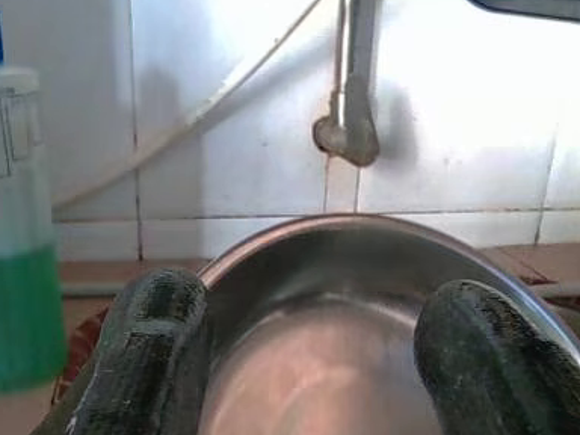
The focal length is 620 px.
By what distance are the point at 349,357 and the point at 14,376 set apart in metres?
0.209

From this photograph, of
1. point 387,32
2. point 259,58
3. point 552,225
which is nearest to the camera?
point 259,58

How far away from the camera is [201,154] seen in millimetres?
499

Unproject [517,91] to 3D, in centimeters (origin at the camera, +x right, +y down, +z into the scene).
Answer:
(20.2, -11.2, 55.4)

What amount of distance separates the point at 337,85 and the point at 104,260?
237 millimetres

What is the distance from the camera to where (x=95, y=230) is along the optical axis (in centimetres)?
49.5

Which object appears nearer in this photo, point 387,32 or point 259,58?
point 259,58

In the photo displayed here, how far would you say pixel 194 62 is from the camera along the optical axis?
0.477 meters

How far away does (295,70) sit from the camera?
0.497 meters

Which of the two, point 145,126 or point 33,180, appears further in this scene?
point 145,126

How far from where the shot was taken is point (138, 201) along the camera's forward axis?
500 mm

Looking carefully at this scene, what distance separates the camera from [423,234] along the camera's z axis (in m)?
0.203

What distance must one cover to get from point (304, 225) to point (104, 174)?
1.051 feet

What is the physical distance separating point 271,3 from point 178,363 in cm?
44.6

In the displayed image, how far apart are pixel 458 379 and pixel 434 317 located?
0.052 ft

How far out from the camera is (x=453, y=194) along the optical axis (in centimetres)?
56.7

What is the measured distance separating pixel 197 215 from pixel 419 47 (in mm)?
232

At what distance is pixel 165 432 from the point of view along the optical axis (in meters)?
0.062

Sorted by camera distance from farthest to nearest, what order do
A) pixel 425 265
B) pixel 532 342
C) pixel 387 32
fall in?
pixel 387 32 → pixel 425 265 → pixel 532 342

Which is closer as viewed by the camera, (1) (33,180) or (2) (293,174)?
(1) (33,180)

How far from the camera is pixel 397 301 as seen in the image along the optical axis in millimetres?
218

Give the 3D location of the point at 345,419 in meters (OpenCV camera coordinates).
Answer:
(0.018, 0.067, 0.198)

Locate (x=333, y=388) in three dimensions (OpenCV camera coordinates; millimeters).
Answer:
(15, 59, 205)
